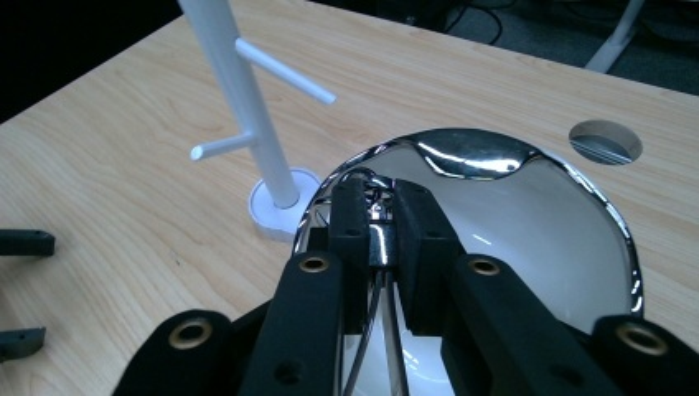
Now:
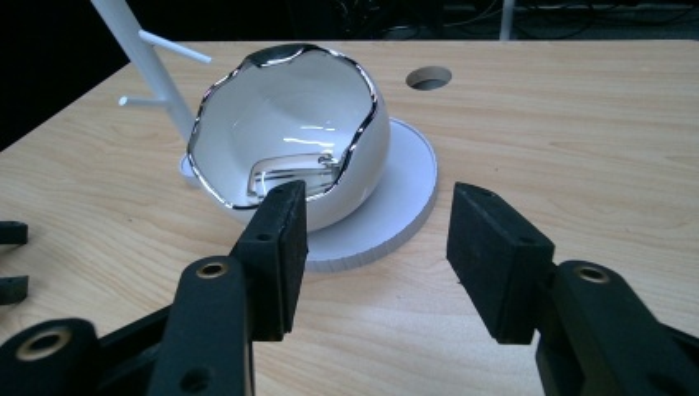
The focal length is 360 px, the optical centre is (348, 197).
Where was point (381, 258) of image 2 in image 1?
out of view
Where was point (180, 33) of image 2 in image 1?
out of view
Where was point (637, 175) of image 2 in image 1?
out of view
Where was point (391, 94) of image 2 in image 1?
hidden
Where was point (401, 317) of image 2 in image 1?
out of view
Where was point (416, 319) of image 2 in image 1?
out of view
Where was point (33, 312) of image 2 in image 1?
[48, 376]
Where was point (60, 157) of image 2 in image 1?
[104, 128]
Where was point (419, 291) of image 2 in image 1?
out of view
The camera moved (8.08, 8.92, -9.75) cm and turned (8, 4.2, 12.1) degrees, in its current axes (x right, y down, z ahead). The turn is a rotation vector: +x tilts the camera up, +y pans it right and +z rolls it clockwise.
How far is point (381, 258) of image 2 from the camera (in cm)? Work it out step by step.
Same point in image 1: out of view, so can't triangulate
Depth by eye ≈ 25.2 cm
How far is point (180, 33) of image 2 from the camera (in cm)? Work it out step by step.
Same point in image 1: out of view, so can't triangulate
Depth by eye ≈ 118.9 cm
